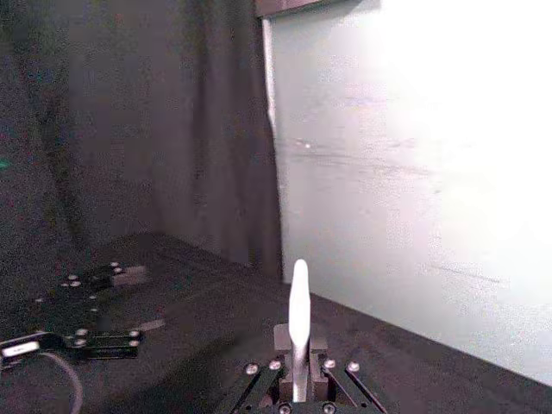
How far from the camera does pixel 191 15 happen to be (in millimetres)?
734

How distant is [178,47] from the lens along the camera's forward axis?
73.9 centimetres

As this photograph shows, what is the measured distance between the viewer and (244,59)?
793 millimetres

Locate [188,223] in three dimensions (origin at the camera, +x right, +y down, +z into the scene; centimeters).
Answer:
(-22.4, 4.2, 87.5)

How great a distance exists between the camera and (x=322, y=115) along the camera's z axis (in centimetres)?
78.4

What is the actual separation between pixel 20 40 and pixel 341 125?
623 mm

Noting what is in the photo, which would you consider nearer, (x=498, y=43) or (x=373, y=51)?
(x=498, y=43)

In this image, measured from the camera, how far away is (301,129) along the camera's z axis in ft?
2.735

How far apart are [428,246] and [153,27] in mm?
732

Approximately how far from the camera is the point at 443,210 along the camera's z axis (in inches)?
26.09

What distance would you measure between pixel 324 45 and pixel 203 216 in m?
0.501

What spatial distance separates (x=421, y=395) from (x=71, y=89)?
75.2cm

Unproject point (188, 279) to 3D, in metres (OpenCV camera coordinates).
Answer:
(-0.154, 0.127, 0.603)

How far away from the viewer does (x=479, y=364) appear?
0.373 meters

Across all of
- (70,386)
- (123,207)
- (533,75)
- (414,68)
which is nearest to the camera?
(70,386)

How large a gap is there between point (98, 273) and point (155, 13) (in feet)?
1.930

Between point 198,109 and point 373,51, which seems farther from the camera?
point 198,109

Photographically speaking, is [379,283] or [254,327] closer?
[254,327]

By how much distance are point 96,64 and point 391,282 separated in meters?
0.781

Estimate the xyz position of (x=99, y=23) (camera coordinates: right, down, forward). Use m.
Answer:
(-0.340, -0.356, 0.651)

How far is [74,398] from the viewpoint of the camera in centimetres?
36.5

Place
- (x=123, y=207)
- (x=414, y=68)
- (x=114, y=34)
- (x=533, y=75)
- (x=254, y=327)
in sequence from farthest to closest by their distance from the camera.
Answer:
(x=123, y=207) > (x=114, y=34) > (x=414, y=68) > (x=533, y=75) > (x=254, y=327)

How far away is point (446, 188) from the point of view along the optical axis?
650mm
